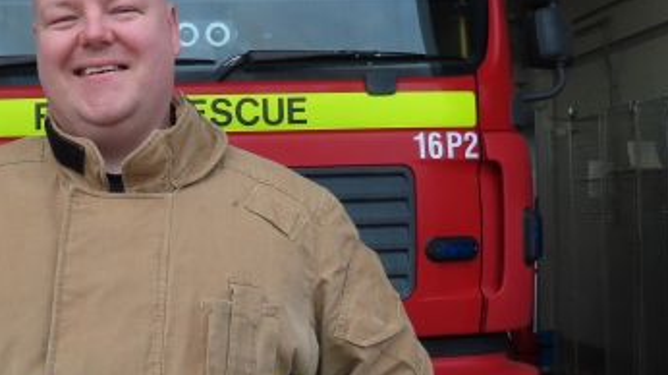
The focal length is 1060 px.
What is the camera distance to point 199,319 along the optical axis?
1410mm

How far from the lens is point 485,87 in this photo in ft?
10.9

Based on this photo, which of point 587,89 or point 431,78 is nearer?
point 431,78

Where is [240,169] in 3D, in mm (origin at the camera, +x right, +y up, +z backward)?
(-140, 27, -1574)

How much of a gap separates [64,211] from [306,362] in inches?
16.1

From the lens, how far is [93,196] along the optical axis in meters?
1.46

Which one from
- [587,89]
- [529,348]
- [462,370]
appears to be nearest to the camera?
[462,370]

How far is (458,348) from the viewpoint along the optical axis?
317cm

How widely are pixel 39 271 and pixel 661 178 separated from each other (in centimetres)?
651

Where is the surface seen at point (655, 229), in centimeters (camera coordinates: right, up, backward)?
(218, -29, -753)

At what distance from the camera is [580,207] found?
8.55 metres

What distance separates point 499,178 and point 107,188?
6.34 feet

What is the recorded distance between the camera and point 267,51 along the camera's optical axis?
3.18 m

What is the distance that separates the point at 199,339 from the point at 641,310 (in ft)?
21.8

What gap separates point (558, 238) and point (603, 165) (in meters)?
1.14

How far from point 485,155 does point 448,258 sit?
33 centimetres

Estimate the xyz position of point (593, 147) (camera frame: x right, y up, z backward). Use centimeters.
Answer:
(195, 29, -834)

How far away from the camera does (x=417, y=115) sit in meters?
3.21

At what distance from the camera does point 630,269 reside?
7844mm

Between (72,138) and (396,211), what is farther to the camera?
(396,211)

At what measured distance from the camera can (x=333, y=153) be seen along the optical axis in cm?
313

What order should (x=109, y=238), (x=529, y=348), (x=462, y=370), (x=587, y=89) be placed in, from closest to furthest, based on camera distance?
(x=109, y=238)
(x=462, y=370)
(x=529, y=348)
(x=587, y=89)

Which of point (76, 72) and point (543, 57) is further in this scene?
point (543, 57)
